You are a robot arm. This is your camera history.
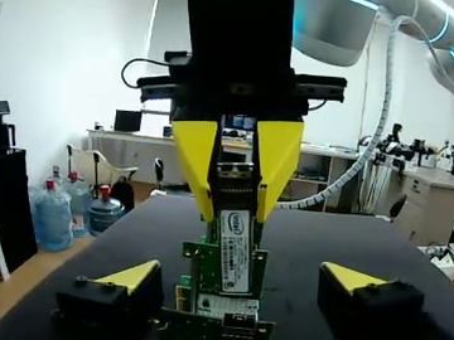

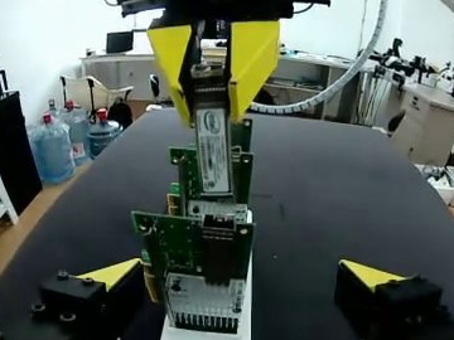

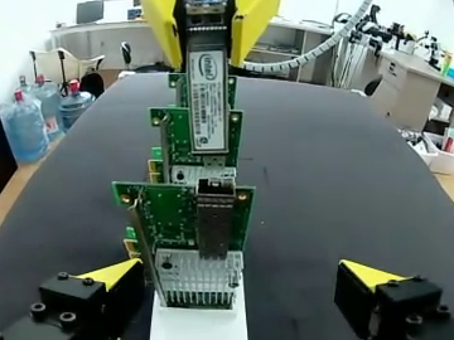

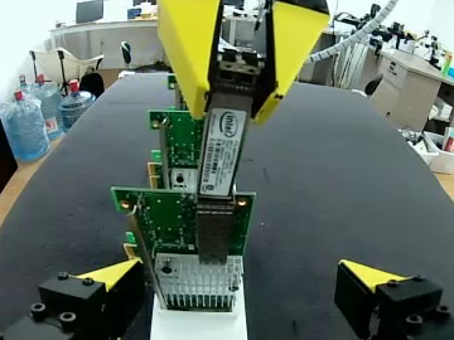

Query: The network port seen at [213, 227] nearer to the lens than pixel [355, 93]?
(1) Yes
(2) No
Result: 1
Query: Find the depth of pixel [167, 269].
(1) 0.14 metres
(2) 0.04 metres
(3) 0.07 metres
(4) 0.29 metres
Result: 1
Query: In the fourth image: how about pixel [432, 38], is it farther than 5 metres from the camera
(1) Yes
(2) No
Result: 2
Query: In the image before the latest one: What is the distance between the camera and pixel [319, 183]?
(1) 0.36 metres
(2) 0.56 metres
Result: 1
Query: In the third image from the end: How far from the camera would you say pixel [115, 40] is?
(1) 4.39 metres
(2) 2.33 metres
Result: 2
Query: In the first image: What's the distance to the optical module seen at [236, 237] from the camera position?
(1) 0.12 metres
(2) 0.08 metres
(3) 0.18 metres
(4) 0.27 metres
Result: 1
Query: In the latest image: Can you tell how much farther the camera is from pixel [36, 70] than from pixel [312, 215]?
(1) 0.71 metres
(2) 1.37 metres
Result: 2
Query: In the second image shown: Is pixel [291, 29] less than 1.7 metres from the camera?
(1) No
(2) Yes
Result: 1
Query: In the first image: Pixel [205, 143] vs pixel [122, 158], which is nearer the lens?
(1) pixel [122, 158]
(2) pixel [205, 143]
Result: 2
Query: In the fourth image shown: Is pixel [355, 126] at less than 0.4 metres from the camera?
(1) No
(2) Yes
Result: 1
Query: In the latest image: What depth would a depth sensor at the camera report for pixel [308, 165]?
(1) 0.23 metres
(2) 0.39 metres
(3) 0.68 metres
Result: 2
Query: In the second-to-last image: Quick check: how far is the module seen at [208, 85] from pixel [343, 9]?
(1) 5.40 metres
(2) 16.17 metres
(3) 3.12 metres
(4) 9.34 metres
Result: 3
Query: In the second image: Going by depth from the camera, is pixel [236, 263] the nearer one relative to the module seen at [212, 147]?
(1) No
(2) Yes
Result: 1
